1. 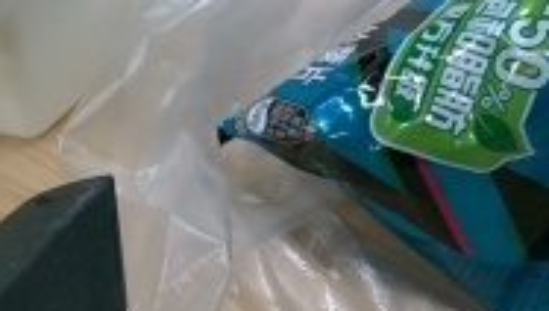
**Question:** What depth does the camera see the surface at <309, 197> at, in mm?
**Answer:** 177

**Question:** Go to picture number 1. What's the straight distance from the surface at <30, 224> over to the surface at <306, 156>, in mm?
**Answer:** 80

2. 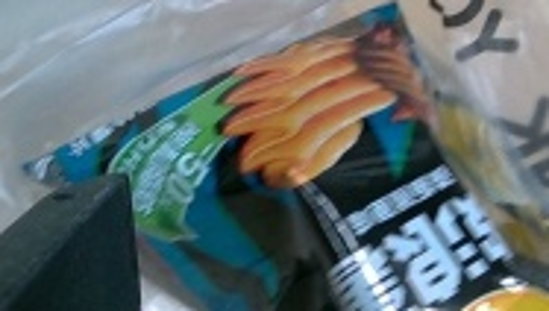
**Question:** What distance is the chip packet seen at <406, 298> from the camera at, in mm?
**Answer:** 162

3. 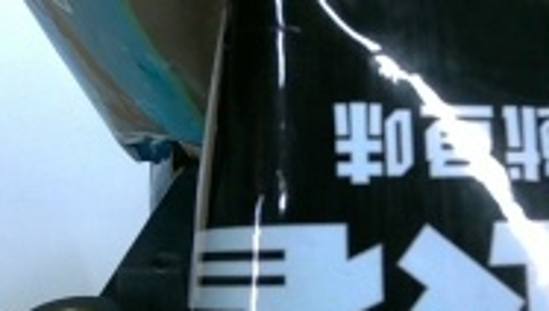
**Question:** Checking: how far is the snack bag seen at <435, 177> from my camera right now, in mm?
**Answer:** 60

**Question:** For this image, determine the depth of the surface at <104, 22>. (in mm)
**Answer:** 91

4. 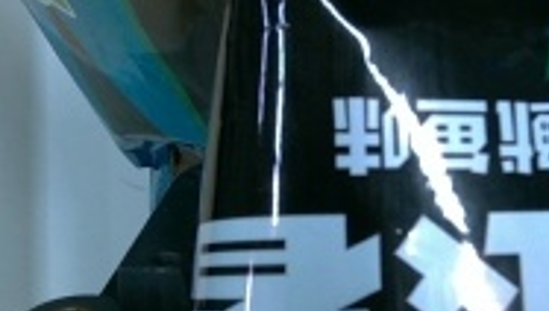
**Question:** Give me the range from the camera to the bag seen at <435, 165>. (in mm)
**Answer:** 60

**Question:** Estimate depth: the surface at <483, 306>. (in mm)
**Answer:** 59

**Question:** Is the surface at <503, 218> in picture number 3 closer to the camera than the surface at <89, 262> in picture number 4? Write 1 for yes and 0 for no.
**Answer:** 1

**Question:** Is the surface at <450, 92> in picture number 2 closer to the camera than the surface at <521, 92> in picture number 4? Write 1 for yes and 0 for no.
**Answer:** 0

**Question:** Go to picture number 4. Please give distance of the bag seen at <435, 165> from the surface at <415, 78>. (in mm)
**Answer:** 9

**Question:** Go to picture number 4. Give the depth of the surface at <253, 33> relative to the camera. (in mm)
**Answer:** 64

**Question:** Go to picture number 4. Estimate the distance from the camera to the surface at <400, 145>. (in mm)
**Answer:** 61

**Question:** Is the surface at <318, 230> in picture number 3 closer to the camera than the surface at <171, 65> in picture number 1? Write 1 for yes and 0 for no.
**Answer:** 1

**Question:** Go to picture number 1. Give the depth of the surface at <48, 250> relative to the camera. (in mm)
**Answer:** 77

